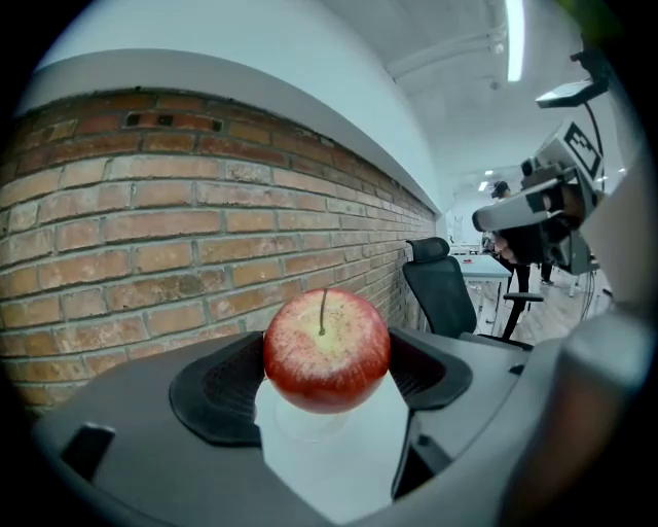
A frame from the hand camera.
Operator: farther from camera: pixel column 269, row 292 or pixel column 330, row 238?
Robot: pixel column 330, row 238
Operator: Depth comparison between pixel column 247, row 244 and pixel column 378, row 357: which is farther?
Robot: pixel column 247, row 244
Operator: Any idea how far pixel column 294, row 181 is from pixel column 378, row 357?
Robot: 17.1 inches
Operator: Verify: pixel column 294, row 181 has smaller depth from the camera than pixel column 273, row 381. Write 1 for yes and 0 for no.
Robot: 0
